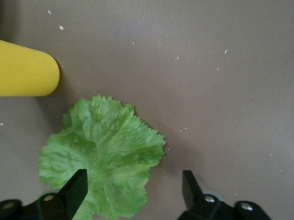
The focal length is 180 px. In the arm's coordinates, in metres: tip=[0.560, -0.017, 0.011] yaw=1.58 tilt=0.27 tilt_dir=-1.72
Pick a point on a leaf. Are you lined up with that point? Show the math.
Leaf: pixel (103, 151)
Where the gripper would land: (136, 175)
Gap right in the image ≈ -0.034 m
Gap up in the image ≈ 0.019 m
Image right, in the arm's axes = (cos(yaw), sin(yaw)) = (cos(1.58), sin(1.58)) = (-0.009, 1.000)
Image up, in the arm's axes = (-sin(yaw), cos(yaw)) = (-1.000, -0.009)
Move = gap right × image right + gap up × image up = -0.034 × (-0.009, 1.000) + 0.019 × (-1.000, -0.009) = (-0.019, -0.034) m
New position = tip + move = (0.560, -0.017) + (-0.019, -0.034) = (0.541, -0.051) m
Distance to move = √((-0.019)² + (-0.034)²) = 0.039 m
Lined up (within 0.02 m)? 0.039 ≥ 0.02, so no
